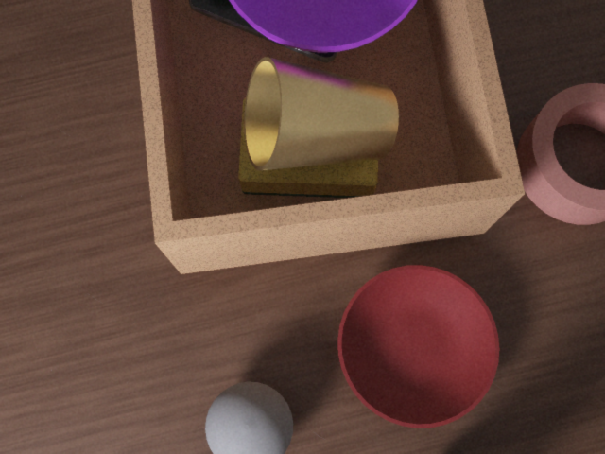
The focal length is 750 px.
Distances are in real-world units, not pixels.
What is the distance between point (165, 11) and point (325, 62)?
148mm

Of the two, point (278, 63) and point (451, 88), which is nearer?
point (278, 63)

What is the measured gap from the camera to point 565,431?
607mm

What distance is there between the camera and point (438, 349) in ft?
2.027

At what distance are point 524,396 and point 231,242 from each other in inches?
10.71

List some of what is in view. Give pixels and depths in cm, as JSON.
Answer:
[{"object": "ball", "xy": [249, 421], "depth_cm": 54.3}]

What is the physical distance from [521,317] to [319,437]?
0.636 ft

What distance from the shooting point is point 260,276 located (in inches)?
25.03

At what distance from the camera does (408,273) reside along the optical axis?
612 millimetres

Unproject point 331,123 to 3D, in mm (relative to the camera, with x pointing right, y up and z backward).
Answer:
(21, 74, -539)

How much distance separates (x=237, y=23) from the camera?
680 millimetres

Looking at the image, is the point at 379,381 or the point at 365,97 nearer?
the point at 365,97

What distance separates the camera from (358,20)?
23.67 inches

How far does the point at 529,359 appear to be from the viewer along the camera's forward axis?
0.620m

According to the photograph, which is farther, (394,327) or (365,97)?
(394,327)

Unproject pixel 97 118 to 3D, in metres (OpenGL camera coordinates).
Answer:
(-0.181, 0.096, -0.669)

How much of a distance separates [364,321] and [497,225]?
0.144 m

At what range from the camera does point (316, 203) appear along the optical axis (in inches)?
20.74
